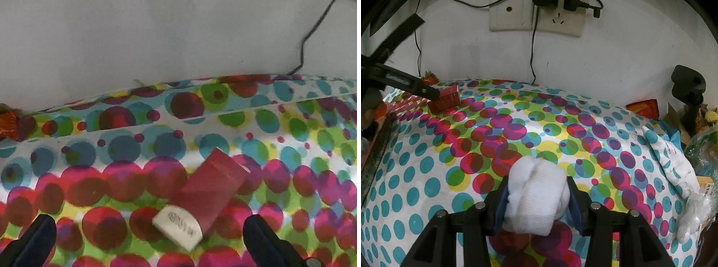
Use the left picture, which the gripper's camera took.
**Question:** Edge to edge, how wide is the small off-white eraser at [179, 228] in mm? A rough figure will do. Digits only.
**Answer:** 19

**Question:** Which is the closer of the two, the small off-white eraser at [179, 228] or the dotted cloth at [115, 167]?
**Answer:** small off-white eraser

